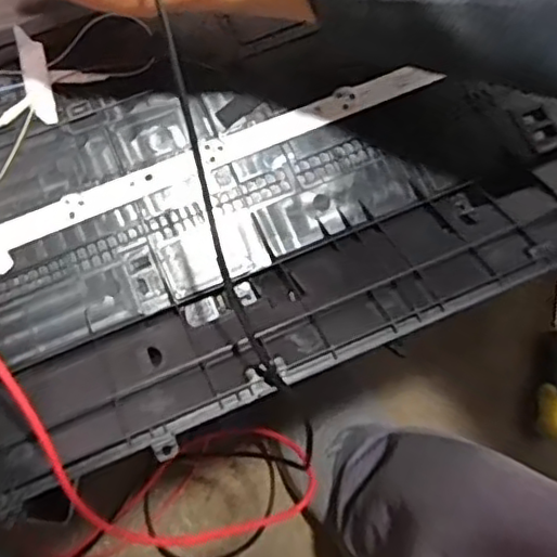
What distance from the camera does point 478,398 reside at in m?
0.74

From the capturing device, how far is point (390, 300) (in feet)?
1.24

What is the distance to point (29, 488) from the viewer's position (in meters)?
0.32

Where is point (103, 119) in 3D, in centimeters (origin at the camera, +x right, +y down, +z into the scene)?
(-10.4, -9.5, 38.9)

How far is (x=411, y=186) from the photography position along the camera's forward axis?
0.41m

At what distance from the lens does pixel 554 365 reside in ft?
2.41

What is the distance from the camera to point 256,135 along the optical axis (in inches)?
15.66

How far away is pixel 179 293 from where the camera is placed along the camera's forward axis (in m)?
0.38

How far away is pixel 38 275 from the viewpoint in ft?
1.20

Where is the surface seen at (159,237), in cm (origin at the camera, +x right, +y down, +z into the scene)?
(-6.7, -2.4, 38.2)

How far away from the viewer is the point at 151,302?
37.6cm
